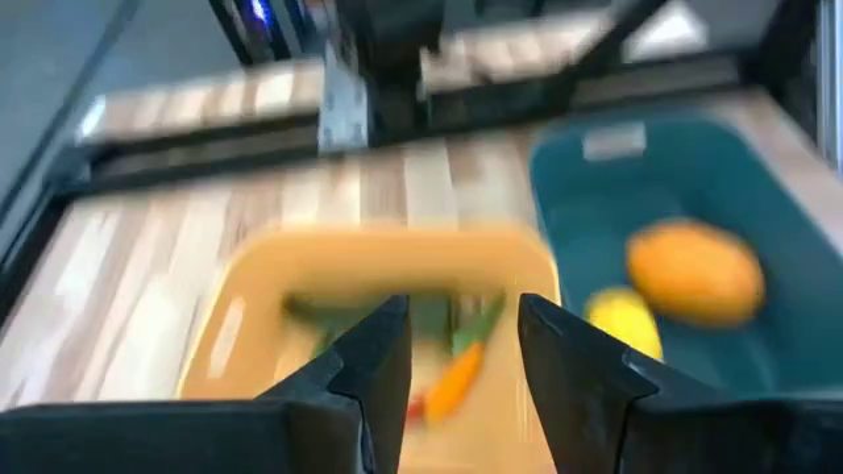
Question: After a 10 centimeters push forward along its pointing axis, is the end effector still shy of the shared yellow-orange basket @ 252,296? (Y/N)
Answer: Y

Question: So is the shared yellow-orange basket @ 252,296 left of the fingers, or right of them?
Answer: Left

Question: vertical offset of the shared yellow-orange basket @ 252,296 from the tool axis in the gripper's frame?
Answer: Down by 7.8 centimeters

